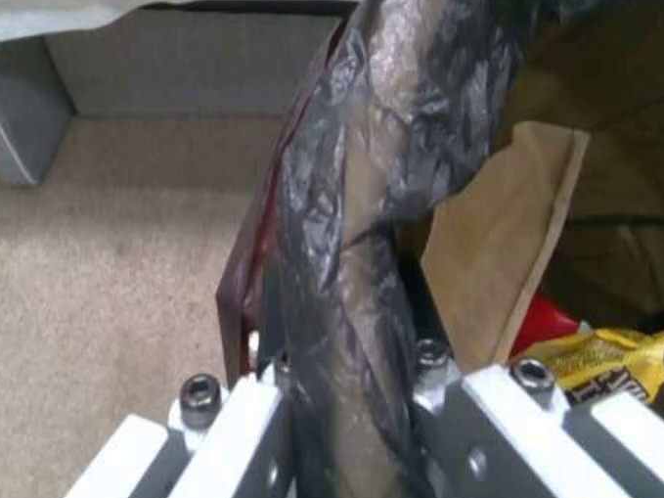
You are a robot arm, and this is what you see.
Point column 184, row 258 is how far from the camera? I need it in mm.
Roughly 557 mm from the viewpoint.
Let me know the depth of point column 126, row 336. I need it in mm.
Its depth is about 511 mm.
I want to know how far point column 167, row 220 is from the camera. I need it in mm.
Maybe 579 mm.
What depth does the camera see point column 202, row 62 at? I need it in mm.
The depth is 590 mm.
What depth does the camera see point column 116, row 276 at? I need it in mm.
542 mm, roughly.
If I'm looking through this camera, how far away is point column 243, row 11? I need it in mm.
It's 534 mm away.
